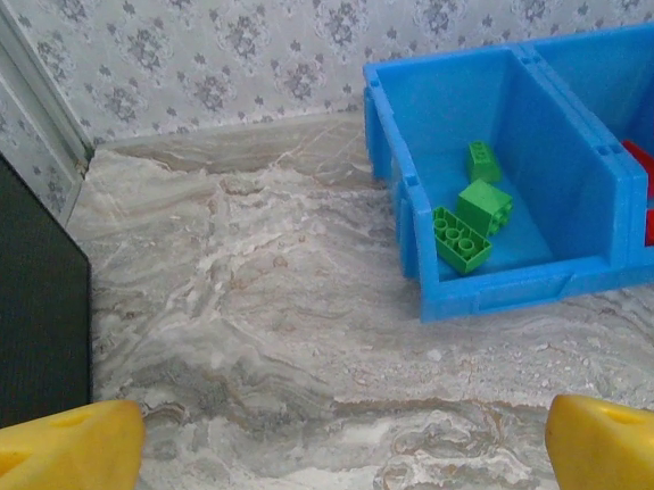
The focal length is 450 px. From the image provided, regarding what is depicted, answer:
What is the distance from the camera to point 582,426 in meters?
0.078

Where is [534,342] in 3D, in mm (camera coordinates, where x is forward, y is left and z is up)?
(349, -165, -78)

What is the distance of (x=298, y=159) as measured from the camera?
52.7 cm

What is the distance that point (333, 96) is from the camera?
1.945 feet

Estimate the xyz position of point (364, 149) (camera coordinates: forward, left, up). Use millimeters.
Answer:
(528, -44, 112)

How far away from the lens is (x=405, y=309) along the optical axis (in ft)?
1.250

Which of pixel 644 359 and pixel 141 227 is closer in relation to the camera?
pixel 644 359

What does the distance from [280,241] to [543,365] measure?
0.846ft

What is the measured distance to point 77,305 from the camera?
0.375m

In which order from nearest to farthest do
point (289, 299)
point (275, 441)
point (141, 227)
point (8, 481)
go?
point (8, 481) < point (275, 441) < point (289, 299) < point (141, 227)

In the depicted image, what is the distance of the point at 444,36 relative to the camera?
54.6 cm

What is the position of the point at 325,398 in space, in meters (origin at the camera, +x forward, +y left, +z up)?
(0.337, 0.001, -0.117)

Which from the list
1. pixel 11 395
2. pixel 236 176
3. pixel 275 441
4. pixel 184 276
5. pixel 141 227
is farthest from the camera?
pixel 236 176

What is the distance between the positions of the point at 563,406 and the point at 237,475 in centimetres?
28.0

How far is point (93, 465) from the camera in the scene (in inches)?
3.02

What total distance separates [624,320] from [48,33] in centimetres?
65.0

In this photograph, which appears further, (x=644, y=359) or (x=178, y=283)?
(x=178, y=283)

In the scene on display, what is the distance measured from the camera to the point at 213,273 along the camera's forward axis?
1.405ft

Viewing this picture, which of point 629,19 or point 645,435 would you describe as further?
point 629,19

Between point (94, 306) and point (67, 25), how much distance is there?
0.323m

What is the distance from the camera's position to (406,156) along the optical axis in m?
0.336

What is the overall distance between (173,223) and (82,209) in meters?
0.118

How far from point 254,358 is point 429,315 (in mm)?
146
